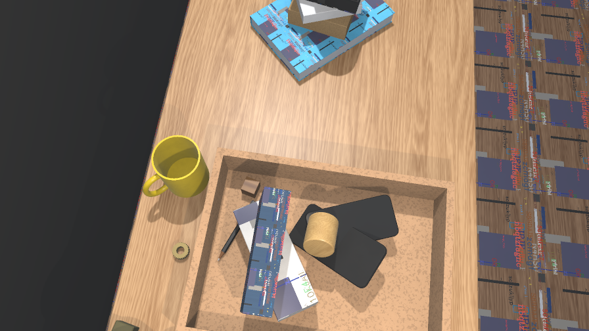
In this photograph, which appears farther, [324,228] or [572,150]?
[572,150]

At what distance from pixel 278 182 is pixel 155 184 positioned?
0.22 meters

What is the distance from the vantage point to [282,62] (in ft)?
3.04

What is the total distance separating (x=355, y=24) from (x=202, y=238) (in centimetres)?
51.9

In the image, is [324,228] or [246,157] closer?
[324,228]

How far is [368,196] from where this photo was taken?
0.83 m

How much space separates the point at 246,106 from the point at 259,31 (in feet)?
0.55

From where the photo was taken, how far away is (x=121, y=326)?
71.8 centimetres

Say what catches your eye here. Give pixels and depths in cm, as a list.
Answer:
- cylinder (321, 234): 69.5 cm
- cube (250, 187): 80.4 cm
- gear (176, 249): 78.1 cm
- box (265, 253): 63.6 cm

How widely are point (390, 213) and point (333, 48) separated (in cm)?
34.9

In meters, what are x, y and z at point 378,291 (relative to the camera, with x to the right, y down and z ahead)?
(0.140, 0.210, 0.772)

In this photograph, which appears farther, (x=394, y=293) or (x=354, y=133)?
(x=354, y=133)

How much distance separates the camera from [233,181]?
834 mm

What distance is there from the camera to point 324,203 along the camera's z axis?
0.82 m

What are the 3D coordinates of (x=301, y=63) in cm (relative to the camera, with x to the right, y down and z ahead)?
(1.3, -19.7, 89.3)

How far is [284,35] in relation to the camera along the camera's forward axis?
0.91m

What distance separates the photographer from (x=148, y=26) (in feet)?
5.14

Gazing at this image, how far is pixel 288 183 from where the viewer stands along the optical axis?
83.5cm
